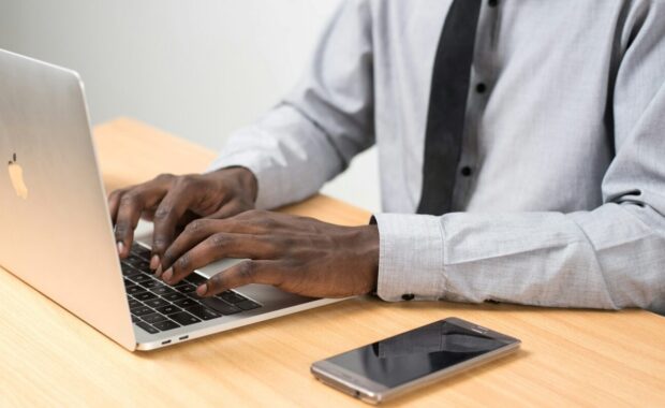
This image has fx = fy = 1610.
longest dimension the black smartphone at 412,359
I need it in meters. Roughly is fine. Just the number.
0.14
From the camera, how far is the laptop keyboard? I need it in meters. Roughly is fine. Just the number.
1.24
